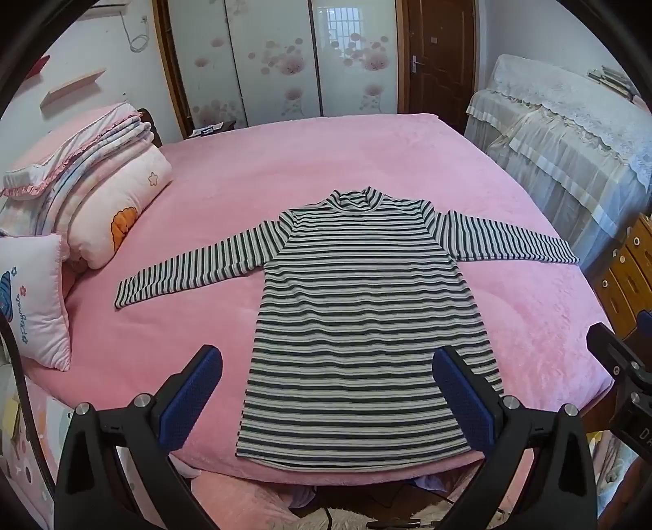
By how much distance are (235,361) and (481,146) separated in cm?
206.5

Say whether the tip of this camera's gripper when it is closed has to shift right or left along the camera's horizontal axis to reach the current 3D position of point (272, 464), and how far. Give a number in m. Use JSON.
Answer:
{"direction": "left", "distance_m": 0.077}

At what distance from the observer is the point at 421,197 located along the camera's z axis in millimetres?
658

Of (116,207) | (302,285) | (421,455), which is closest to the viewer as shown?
(421,455)

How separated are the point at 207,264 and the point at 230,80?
2.056m

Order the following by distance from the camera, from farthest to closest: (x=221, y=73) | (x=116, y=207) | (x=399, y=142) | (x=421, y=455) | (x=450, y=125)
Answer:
1. (x=450, y=125)
2. (x=221, y=73)
3. (x=399, y=142)
4. (x=116, y=207)
5. (x=421, y=455)

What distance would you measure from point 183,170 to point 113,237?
599 millimetres

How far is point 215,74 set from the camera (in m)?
1.508

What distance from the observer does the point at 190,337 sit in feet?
1.396

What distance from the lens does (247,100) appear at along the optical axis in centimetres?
174.2

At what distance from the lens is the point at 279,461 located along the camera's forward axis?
28.6 cm

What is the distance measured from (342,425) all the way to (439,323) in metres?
0.231

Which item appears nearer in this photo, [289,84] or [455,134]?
[455,134]

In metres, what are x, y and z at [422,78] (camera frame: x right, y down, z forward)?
(1.065, -2.185, 1.953)

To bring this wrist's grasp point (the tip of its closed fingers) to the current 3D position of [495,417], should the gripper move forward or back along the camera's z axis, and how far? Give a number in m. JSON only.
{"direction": "back", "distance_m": 0.071}

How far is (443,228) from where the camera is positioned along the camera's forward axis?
0.549m

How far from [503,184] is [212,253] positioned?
965 mm

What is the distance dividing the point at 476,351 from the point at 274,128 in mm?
1512

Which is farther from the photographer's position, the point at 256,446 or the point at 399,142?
the point at 399,142

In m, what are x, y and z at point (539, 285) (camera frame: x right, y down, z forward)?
(0.485, 0.020, 0.416)

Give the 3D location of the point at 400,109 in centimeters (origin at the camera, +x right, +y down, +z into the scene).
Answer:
(67.3, -150.5, 181.7)

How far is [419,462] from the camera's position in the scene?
0.266 metres

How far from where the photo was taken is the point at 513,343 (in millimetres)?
352

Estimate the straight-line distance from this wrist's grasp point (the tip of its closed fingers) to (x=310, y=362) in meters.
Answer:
0.274

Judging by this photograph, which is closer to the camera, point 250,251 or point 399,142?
point 250,251

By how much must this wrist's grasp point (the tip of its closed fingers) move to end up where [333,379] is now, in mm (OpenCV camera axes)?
(12, 124, 234)

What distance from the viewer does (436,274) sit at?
0.461 metres
